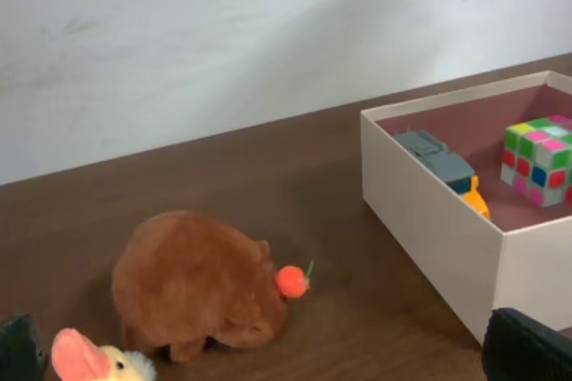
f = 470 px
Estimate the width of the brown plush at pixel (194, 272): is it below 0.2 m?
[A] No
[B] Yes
[B] Yes

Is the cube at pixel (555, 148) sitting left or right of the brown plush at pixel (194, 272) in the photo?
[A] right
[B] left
[A] right

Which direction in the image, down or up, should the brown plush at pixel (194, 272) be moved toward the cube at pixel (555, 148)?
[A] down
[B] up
[B] up

